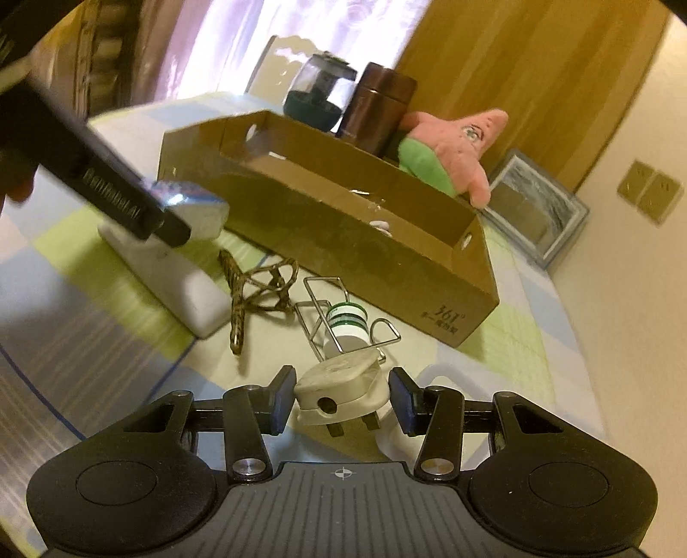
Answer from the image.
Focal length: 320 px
What is the distance between the floss box seen at (x=201, y=210) and the worn white plug seen at (x=338, y=386), measured point to point? A rough figure will do. Tell me briefly.
Around 150 millimeters, point to point.

Could you work out the distance between the surface at (x=504, y=245) and the surface at (x=302, y=356)? A rough figure will do. Tell me briefly.
Best guess: 528 millimeters.

Can you tell if the worn white plug seen at (x=338, y=386) is closer to the camera than the floss box seen at (x=201, y=210)? Reply YES or NO.
YES

What is the distance between the camera and the surface at (x=409, y=27)? A rough figure will do. Answer in a sentence.
It's roughly 1067 millimeters from the lens.

